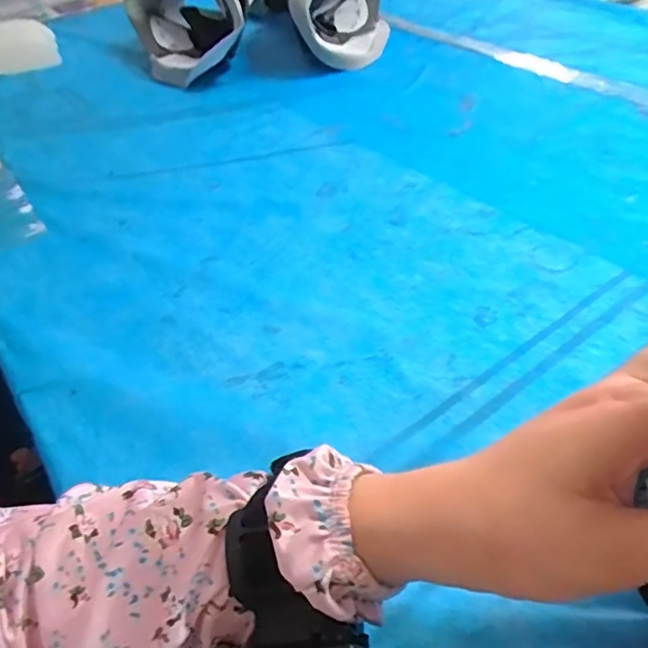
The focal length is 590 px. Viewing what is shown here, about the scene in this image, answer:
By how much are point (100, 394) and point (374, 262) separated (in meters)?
0.23

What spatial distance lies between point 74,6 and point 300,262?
119.5 centimetres

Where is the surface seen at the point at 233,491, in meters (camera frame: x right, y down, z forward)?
(-0.037, 0.068, 0.239)

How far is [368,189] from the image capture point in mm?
580

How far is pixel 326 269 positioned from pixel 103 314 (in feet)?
0.61

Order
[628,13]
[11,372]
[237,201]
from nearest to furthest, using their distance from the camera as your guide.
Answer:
[11,372] → [237,201] → [628,13]

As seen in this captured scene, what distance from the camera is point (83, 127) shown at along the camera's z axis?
828 millimetres

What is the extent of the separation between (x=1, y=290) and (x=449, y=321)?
0.40 metres

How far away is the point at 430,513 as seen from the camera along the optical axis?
196mm

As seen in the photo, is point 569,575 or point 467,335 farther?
point 467,335

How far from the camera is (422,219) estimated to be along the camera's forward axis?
1.734ft

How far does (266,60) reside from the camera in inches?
35.04

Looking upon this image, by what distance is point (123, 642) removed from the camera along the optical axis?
0.772ft

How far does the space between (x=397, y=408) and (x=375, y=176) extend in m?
0.30

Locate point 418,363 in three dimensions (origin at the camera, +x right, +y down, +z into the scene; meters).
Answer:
(0.065, 0.027, 0.400)

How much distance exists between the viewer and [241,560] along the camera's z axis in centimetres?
22.1

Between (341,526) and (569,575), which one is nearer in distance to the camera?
(569,575)

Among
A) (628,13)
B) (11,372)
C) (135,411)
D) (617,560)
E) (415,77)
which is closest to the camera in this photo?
(617,560)

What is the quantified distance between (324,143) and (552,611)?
1.742ft

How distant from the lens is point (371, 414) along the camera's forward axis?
1.233 ft

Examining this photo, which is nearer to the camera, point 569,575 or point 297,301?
point 569,575

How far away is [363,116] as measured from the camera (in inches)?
27.78

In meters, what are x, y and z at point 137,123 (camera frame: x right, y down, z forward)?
(-0.245, -0.265, 0.787)
